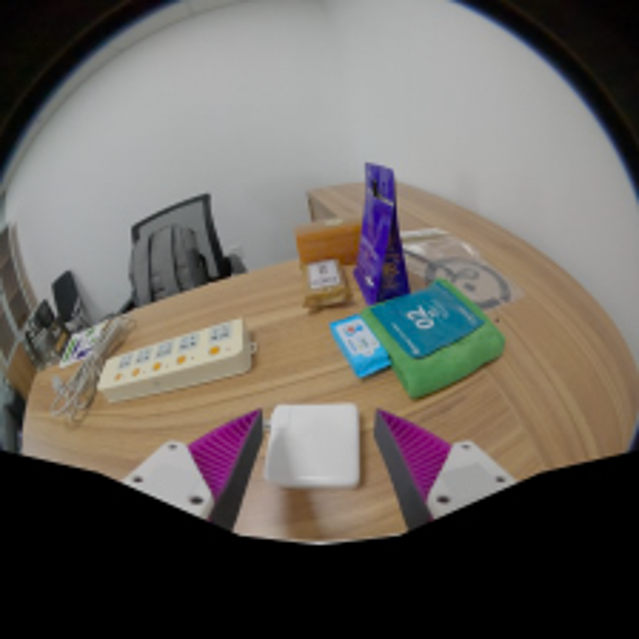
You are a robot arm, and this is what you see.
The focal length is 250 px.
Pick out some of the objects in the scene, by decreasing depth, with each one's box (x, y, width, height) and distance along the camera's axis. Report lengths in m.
black office chair: [120, 194, 125, 117], 0.880 m
black backpack: [128, 225, 80, 80], 0.785 m
clear plastic bag: [402, 228, 120, 83], 0.443 m
brown snack package: [302, 260, 49, 51], 0.365 m
purple bag: [354, 163, 57, 142], 0.321 m
white power strip: [97, 320, 160, 82], 0.287 m
blue packet: [371, 282, 114, 77], 0.276 m
blue packet: [331, 314, 60, 63], 0.265 m
green towel: [362, 280, 143, 119], 0.230 m
white power strip: [265, 402, 94, 86], 0.188 m

